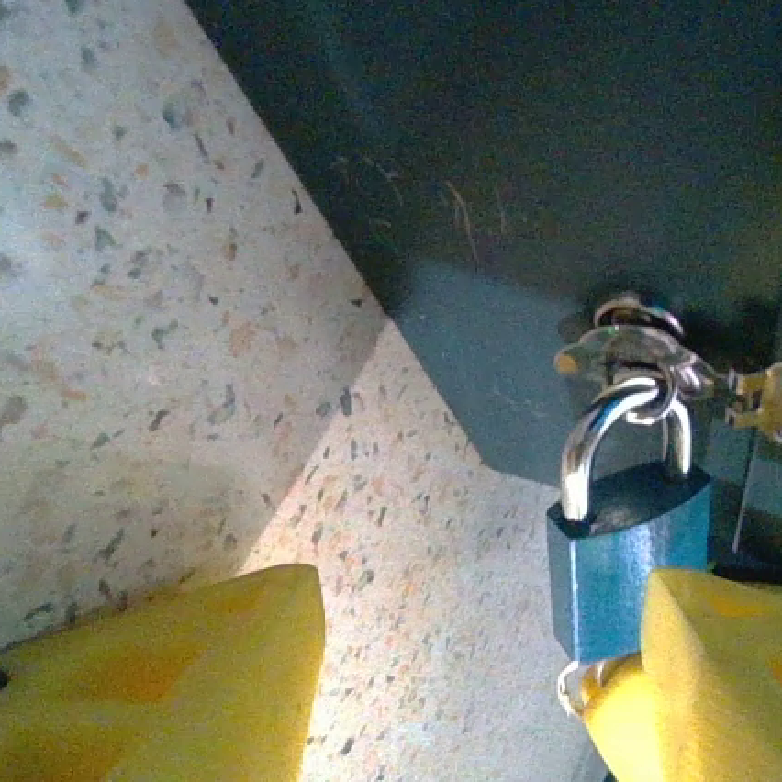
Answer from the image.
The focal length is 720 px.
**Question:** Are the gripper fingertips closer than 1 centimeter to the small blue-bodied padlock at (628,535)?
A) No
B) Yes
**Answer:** A) No

